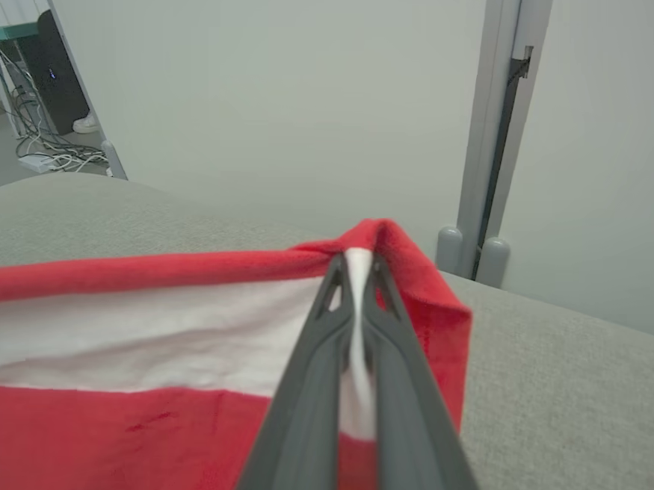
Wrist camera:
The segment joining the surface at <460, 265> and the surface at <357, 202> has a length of 8.2 inches.
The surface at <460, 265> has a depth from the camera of 23.3 inches.
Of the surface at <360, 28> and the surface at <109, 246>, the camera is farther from the surface at <360, 28>.
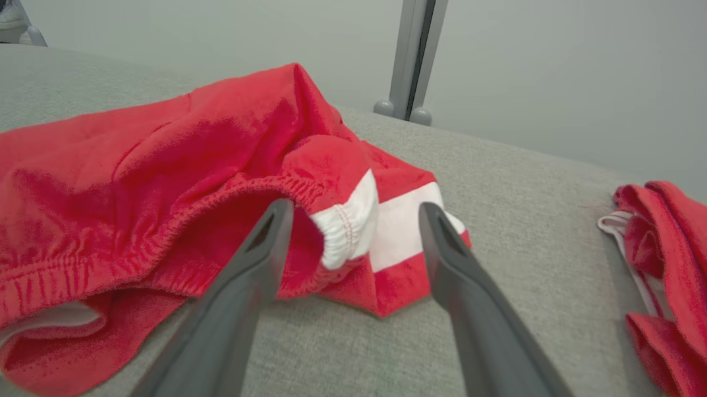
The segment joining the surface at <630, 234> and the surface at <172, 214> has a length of 10.0 inches.
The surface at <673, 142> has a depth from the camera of 18.7 inches.
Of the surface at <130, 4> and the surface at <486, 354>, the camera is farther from the surface at <130, 4>.
